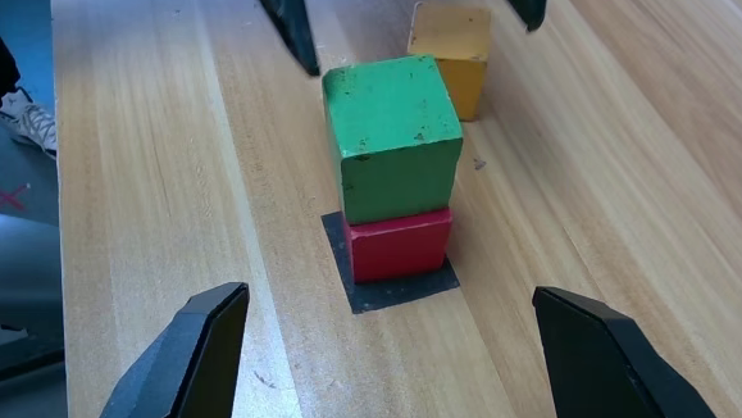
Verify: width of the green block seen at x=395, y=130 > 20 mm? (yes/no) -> Yes
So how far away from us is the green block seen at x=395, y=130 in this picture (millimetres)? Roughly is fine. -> 167
